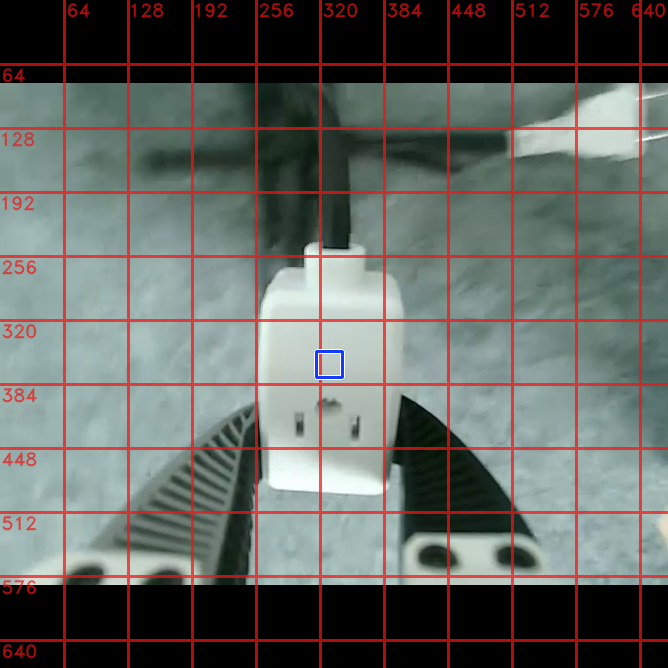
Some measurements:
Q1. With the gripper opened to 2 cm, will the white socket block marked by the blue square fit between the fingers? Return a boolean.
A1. false

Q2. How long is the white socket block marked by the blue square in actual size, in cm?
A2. 5.7 cm

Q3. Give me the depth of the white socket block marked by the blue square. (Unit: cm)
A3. 10.3 cm

